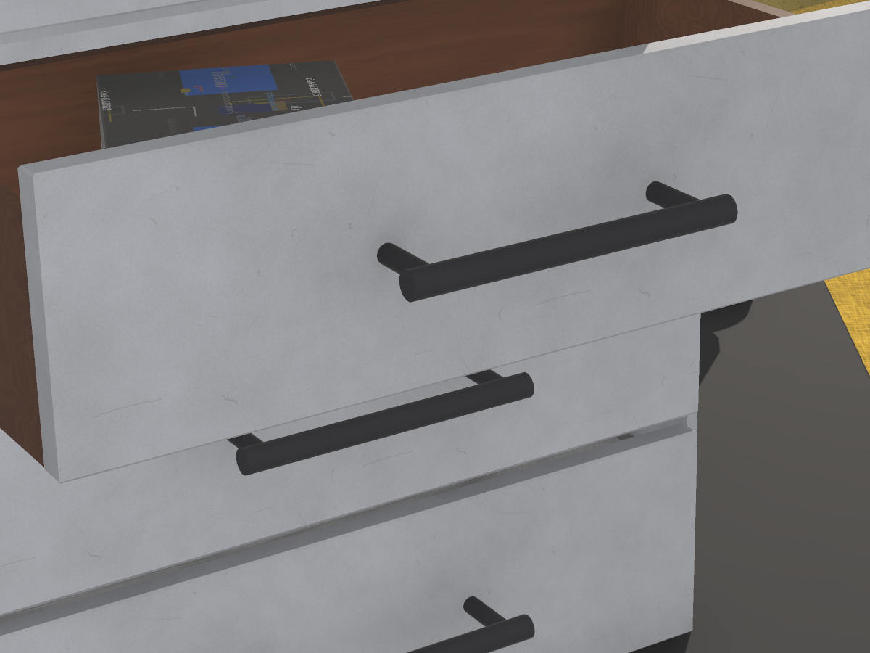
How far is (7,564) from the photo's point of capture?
2.988 ft

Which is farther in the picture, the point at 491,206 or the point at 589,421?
the point at 589,421

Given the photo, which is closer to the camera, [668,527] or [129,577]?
[129,577]

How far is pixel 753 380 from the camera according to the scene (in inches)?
55.77

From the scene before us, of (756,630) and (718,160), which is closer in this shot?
(718,160)

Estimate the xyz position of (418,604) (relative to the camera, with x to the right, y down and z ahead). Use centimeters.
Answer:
(-0.7, 12.0, 102.8)

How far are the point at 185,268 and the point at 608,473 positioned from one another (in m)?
0.35

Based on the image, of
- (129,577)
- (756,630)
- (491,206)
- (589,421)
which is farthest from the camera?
(756,630)

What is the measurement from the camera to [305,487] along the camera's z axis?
97.5 cm

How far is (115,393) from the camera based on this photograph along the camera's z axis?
2.502 feet

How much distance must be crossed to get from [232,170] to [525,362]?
285 mm

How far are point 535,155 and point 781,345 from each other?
671mm

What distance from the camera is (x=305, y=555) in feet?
3.24

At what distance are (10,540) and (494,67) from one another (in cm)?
29.5

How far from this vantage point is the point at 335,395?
31.86 inches

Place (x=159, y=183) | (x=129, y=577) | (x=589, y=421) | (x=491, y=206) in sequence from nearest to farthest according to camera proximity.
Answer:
1. (x=159, y=183)
2. (x=491, y=206)
3. (x=129, y=577)
4. (x=589, y=421)

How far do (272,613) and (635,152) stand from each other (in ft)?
0.88

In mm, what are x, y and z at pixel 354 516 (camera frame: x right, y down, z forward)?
(-42, 98, 1224)

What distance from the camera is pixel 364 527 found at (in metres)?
1.00

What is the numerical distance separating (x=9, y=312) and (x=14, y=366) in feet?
0.06

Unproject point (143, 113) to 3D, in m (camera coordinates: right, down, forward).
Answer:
(-0.106, -0.078, 0.863)

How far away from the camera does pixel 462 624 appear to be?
1.04m

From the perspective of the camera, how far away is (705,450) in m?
1.33
